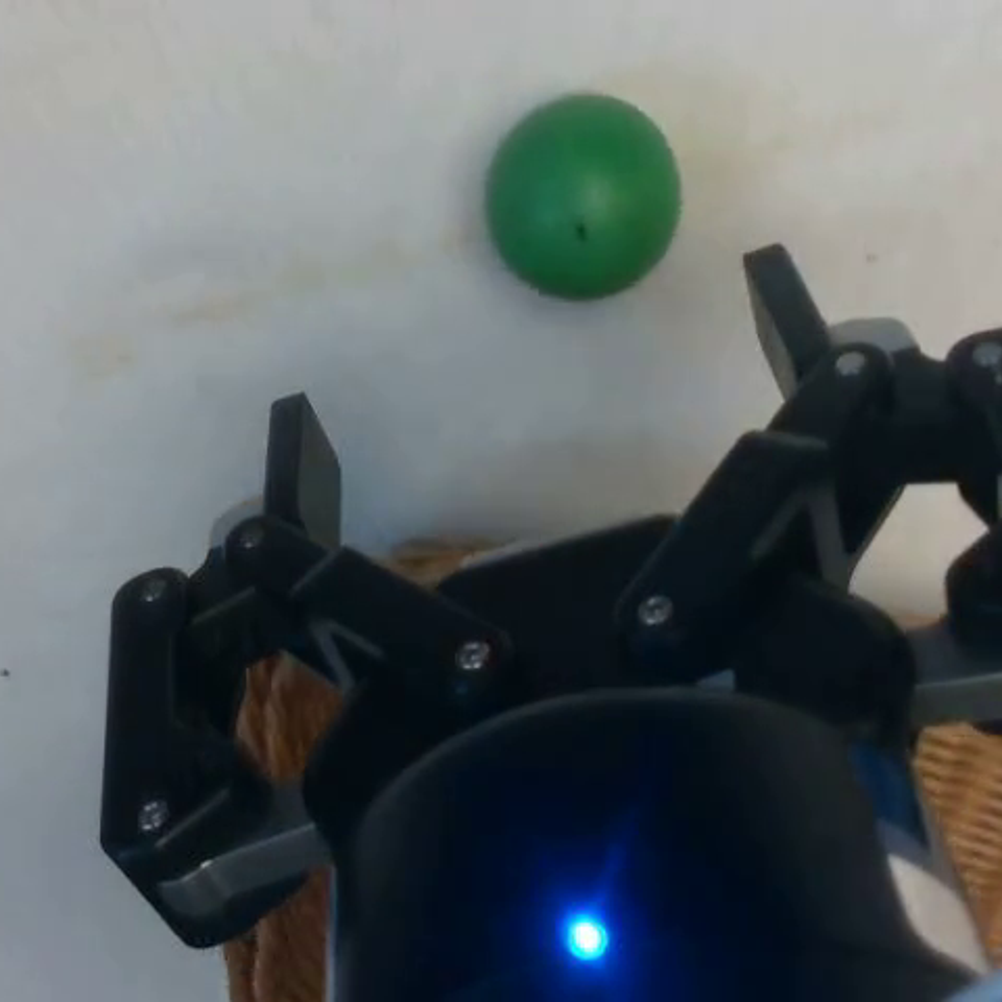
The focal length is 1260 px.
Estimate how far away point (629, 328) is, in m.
0.318
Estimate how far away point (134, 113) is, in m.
0.308
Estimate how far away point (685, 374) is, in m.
0.322
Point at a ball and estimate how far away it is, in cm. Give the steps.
Pixel: (583, 195)
Edge pixels: (582, 94), (582, 299)
Apparent span = 299 - 94 = 205 px
Physical span ~ 4.3 cm
Distance from the camera = focal length * physical span / apparent span = 1260 * 4.3 / 205 = 26.4 cm
